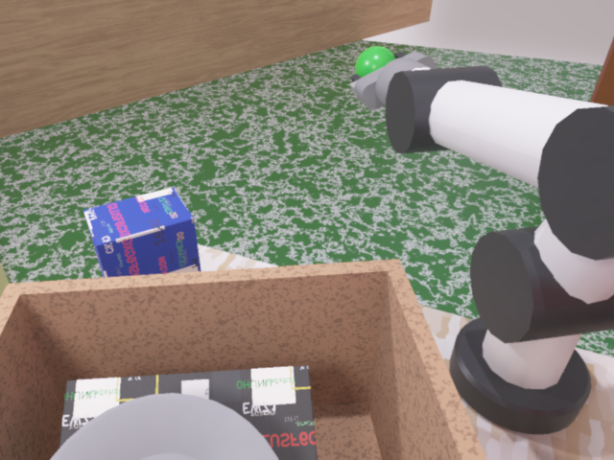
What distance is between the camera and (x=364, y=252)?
6.758ft

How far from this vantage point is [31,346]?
0.367 metres

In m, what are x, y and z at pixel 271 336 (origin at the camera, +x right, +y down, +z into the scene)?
(-0.030, 0.089, 0.413)

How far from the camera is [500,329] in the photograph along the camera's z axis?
1.406 ft

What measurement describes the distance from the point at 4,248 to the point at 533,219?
229.5 cm

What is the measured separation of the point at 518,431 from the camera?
1.519ft

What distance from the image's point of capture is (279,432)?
34.5cm

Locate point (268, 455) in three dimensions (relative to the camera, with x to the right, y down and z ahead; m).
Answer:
(-0.024, 0.140, 0.308)

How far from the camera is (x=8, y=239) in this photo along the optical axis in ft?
6.811

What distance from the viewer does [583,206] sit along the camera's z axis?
319mm

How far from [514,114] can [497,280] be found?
0.449 feet

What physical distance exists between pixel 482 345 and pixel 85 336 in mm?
370

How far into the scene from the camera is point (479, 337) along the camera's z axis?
51.3 centimetres

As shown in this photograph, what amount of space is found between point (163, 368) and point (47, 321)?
0.102 meters

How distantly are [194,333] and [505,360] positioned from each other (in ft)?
0.920

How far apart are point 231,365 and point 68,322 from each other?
5.44 inches

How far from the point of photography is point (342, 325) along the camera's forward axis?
41.6cm

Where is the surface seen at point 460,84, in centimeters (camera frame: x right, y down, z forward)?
(15.7, -15.0, 52.3)
